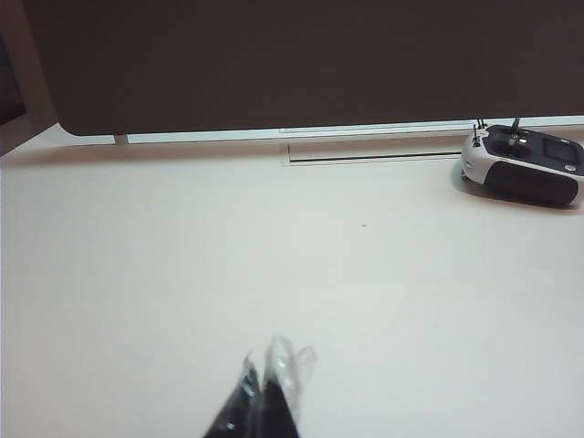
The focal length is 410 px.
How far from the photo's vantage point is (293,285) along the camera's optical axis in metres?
0.386

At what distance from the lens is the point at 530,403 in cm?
26.9

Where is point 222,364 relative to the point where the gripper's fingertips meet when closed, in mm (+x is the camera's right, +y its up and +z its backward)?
(-48, -68, -210)

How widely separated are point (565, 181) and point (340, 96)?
0.392 meters

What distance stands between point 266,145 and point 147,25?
26.9 cm

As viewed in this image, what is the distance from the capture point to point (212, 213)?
20.48 inches

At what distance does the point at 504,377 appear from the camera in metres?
0.288

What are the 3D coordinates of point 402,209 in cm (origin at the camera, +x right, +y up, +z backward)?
(12.9, 1.3, -51.8)

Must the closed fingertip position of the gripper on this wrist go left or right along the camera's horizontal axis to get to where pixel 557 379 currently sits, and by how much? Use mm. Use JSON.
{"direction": "right", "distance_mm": 186}

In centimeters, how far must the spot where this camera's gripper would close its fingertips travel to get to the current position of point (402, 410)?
20.6

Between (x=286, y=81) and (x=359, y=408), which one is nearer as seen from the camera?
(x=359, y=408)

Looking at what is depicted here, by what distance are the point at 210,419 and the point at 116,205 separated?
37.0 cm

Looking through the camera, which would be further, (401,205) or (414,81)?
(414,81)

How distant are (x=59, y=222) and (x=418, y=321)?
438 mm

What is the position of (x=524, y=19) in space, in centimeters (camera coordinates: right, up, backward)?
(37.3, 33.3, -69.0)

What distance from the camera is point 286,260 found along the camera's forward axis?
42.3cm

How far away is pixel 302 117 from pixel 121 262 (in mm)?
450

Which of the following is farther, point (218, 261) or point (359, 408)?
point (218, 261)

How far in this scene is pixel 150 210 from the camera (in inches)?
21.10

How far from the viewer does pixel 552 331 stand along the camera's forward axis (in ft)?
1.065

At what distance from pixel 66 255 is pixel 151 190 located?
17.2 centimetres

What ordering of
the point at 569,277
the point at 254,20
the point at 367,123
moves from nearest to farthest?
the point at 569,277
the point at 254,20
the point at 367,123

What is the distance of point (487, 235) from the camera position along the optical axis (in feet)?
1.494

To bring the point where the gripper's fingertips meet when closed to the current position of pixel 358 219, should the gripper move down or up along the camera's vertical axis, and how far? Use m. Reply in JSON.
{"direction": "up", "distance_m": 0.039}

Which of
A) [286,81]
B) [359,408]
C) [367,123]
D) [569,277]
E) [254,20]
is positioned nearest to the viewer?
[359,408]

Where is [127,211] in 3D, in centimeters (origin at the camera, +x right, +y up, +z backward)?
(-22.2, 1.1, -53.5)

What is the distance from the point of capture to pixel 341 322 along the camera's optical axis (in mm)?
340
